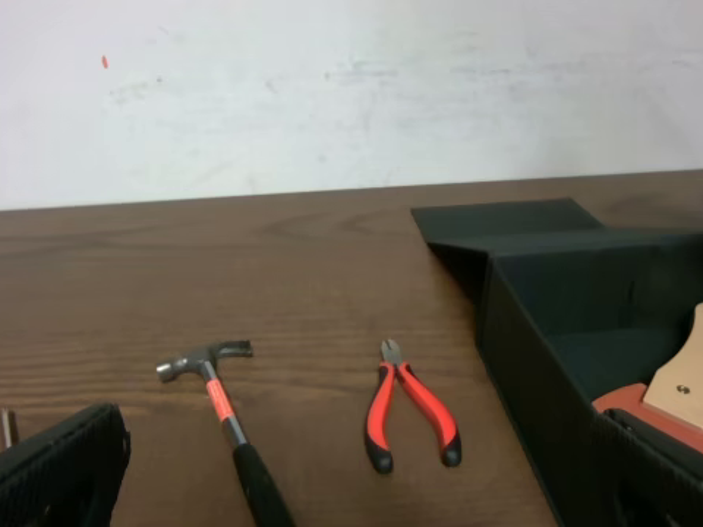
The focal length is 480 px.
Prompt: Would the hammer @ (198, 363) have to shift to the right or to the left to be centred horizontally in the shot?
Response: Right

Prompt: Determine whether the black handle @ (265, 504) is down or up from the hammer @ (198, 363) in the image.
Response: Down

Prompt: To widen the gripper's gap from the black handle @ (265, 504), is a move to the left or to the right needed?
Response: Right

